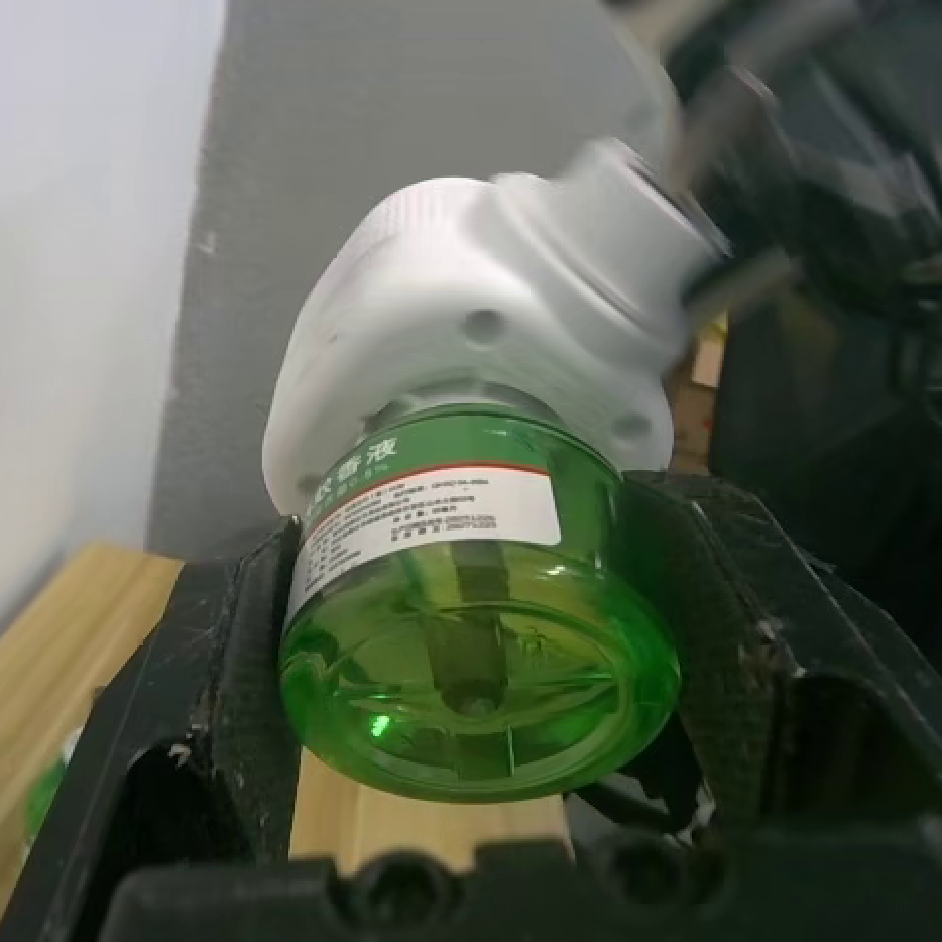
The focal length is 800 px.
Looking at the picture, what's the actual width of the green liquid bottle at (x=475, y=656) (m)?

About 0.037 m, judging by the image.

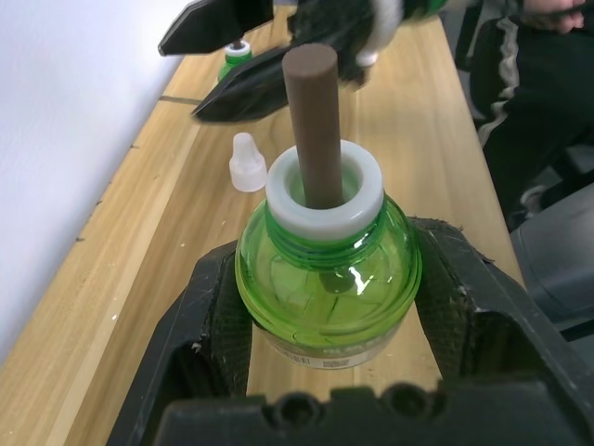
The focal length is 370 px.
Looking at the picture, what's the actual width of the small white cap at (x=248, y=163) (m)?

About 0.028 m, judging by the image.

